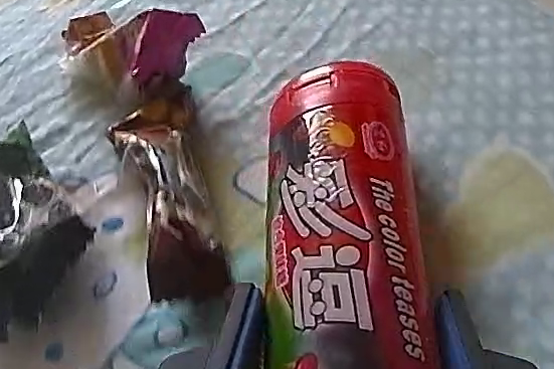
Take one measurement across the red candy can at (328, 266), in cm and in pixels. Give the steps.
Actual size ≈ 3.0 cm
Edge pixels: (270, 268), (423, 263)
Apparent size = √((423 - 270)² + (268 - 263)²) = 153 px
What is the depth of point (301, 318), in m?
0.109
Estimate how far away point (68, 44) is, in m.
0.235
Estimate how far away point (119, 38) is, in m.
0.196
